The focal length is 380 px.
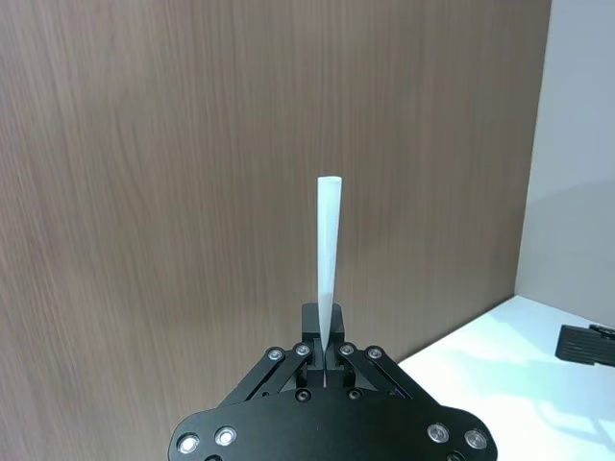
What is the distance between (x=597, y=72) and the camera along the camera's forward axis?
21.94 inches

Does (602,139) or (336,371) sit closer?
(336,371)

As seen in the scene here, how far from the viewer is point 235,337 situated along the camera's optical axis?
389mm

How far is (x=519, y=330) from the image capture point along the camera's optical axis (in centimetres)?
64.0

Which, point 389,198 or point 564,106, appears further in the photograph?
point 564,106

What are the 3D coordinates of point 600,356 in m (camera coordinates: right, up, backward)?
(0.162, -0.068, -0.206)

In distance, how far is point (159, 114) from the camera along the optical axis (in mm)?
297

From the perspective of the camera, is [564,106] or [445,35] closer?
[445,35]

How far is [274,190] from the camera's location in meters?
0.374

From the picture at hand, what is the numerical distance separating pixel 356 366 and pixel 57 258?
251 millimetres

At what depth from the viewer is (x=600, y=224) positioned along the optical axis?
605 millimetres

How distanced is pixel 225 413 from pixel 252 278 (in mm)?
282

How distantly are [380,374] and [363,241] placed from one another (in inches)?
13.29

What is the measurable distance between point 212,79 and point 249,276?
0.186 meters

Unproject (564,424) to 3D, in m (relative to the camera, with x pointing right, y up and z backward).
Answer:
(0.308, -0.230, -0.448)

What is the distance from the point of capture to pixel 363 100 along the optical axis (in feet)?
1.350

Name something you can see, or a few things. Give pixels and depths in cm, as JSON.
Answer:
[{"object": "plain pale grey wall", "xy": [577, 144], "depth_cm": 60.1}]

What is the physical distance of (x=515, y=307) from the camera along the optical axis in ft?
2.333
